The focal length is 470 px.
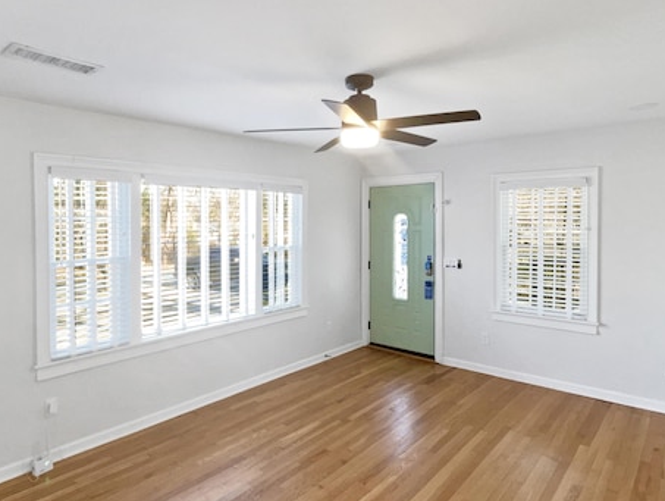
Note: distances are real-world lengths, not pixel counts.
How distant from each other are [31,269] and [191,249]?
125cm

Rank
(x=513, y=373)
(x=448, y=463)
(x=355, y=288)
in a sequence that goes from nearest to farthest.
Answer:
1. (x=448, y=463)
2. (x=513, y=373)
3. (x=355, y=288)

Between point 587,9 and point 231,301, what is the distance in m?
3.46

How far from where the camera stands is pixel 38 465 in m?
2.97

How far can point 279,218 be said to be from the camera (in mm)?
4938

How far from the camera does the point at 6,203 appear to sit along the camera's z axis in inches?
117

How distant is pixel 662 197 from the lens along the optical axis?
4007mm

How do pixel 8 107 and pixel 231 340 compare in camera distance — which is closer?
pixel 8 107

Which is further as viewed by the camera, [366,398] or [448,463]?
[366,398]

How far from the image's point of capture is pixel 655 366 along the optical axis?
4.05 m

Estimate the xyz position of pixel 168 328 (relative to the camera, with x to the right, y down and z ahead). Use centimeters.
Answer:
(-139, 66, 389)

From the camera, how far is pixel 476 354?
512 centimetres

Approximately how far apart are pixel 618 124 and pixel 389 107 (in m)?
2.17

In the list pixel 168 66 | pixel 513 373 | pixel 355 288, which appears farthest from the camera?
pixel 355 288

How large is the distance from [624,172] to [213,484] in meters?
4.14

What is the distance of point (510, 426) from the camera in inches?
147

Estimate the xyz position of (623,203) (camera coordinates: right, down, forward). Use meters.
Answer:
(2.53, -0.40, 4.19)

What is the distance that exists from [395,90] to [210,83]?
1.15m

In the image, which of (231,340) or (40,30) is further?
(231,340)

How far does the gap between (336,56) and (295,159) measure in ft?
8.77

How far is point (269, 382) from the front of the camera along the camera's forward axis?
4.70 m

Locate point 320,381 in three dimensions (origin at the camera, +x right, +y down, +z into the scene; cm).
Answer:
(-13, 135, 475)

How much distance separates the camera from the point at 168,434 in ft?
11.6
